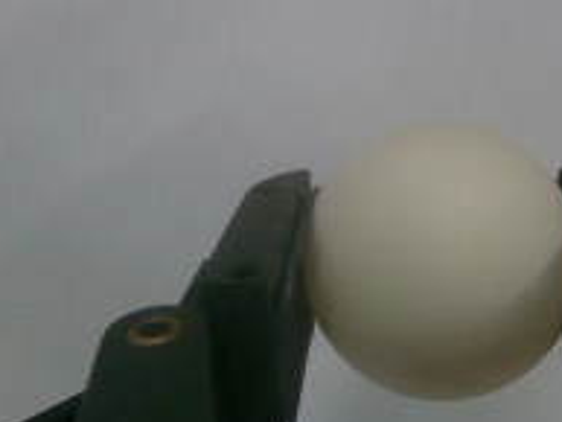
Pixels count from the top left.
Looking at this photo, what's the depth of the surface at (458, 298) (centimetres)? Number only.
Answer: 6.6
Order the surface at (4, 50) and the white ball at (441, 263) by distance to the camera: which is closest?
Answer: white ball at (441, 263)
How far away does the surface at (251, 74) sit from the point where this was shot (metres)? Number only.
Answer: 0.227
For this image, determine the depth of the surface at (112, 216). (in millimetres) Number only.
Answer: 199
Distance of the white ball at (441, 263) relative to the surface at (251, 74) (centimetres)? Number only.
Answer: 17.2
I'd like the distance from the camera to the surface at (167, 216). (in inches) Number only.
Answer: 7.9
